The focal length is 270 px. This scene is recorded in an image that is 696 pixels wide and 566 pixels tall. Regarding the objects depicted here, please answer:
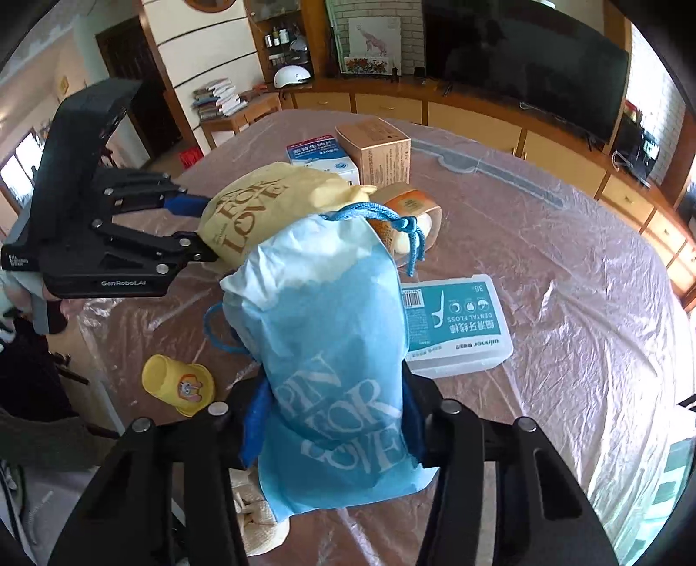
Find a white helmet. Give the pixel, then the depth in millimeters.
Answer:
[292, 76], 1428 millimeters

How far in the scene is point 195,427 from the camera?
0.215ft

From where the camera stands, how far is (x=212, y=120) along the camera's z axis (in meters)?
1.376

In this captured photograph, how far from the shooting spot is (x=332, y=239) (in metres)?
0.101

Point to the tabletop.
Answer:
(566, 244)

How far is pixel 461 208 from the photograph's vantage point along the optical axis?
0.209m

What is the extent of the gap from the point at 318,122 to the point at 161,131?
321.0cm

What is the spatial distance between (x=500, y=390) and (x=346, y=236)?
0.126 metres

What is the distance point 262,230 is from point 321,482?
4.84 inches

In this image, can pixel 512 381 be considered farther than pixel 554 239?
No

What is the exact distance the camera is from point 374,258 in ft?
0.318

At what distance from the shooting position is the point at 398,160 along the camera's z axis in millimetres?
189

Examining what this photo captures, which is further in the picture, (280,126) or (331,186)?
(280,126)

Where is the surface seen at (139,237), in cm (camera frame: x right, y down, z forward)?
(-11.6, -3.3, 12.4)

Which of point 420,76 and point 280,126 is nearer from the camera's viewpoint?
point 280,126

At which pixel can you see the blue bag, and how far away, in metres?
(331, 348), 0.087 metres

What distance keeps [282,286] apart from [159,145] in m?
3.527

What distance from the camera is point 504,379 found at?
0.133 meters

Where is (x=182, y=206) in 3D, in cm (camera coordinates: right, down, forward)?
(-12.0, -6.8, 17.6)

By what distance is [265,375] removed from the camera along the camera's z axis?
0.097m
